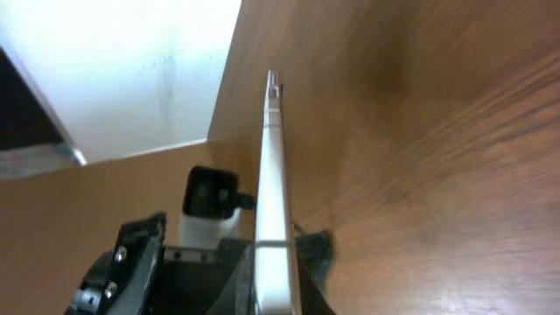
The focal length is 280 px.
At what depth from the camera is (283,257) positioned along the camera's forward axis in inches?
2.81

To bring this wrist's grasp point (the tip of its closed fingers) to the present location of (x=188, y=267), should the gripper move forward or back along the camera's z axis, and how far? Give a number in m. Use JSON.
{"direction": "forward", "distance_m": 0.115}

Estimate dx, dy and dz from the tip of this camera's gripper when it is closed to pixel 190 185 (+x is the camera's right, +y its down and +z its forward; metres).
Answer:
(-0.075, -0.010, 0.151)

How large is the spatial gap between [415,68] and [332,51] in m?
0.115

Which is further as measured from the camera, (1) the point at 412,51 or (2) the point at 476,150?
(1) the point at 412,51

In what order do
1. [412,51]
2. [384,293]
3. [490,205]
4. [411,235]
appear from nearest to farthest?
[490,205] → [412,51] → [411,235] → [384,293]

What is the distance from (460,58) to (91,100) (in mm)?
670

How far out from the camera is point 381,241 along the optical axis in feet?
1.045

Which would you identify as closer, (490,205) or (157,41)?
(490,205)

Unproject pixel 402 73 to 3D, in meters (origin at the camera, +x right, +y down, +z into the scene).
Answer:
(0.112, -0.075, 0.254)

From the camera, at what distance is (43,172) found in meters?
0.778

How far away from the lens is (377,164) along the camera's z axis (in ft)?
0.993

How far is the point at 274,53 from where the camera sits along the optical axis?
457mm

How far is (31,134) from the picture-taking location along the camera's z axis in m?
0.665

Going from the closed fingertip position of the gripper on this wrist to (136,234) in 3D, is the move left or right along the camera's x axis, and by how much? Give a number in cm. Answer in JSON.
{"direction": "left", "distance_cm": 8.8}

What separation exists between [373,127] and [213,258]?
0.201m

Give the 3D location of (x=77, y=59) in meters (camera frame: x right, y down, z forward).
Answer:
(-0.358, -0.175, 0.503)

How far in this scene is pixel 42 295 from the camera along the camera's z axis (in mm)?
674

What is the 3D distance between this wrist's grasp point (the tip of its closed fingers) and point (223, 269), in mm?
136

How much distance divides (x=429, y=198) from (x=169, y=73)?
57.1cm

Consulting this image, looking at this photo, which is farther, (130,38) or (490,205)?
(130,38)

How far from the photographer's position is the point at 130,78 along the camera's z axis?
0.593 meters

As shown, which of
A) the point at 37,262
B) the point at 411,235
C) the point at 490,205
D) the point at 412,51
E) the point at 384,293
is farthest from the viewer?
the point at 37,262

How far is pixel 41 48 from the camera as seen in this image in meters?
0.463

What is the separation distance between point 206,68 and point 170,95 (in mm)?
119

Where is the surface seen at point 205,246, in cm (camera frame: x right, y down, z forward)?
(-5.9, 7.3, 23.1)

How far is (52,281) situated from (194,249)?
0.718 m
